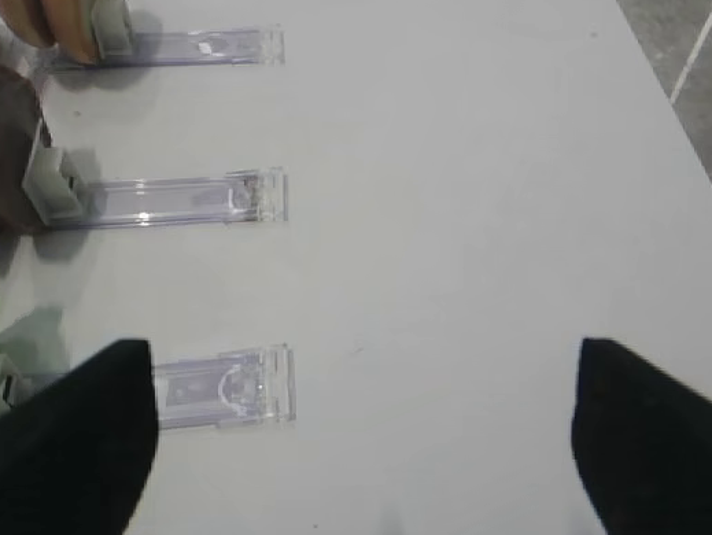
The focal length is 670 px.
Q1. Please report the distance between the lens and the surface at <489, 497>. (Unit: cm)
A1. 31.3 cm.

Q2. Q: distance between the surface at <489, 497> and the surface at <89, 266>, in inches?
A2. 9.8 in.

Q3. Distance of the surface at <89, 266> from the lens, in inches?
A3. 15.2 in.

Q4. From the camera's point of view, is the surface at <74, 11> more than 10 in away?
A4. Yes.

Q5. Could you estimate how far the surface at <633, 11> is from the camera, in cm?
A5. 181.4 cm.

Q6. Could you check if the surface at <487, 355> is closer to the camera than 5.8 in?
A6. No.

